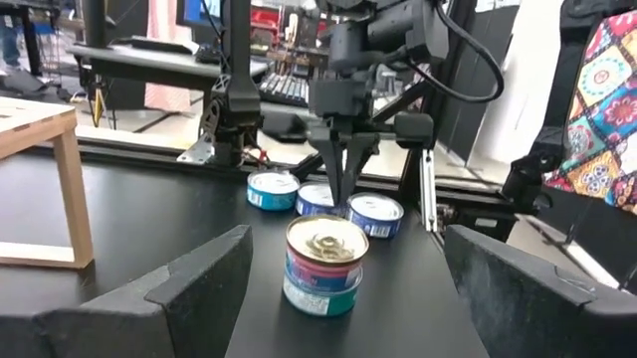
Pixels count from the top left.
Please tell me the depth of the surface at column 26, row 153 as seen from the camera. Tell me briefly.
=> The range from the camera to the surface at column 26, row 153 is 550 millimetres.
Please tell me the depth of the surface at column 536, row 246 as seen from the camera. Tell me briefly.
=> The range from the camera to the surface at column 536, row 246 is 2342 millimetres.
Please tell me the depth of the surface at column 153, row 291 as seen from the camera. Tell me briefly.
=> The range from the camera to the surface at column 153, row 291 is 62 millimetres.
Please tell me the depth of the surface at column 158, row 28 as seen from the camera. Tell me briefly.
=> The range from the camera to the surface at column 158, row 28 is 2987 millimetres.
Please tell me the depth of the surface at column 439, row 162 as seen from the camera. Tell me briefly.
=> The range from the camera to the surface at column 439, row 162 is 3489 millimetres.
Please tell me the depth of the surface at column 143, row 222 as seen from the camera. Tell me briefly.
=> The range from the camera to the surface at column 143, row 222 is 428 millimetres.
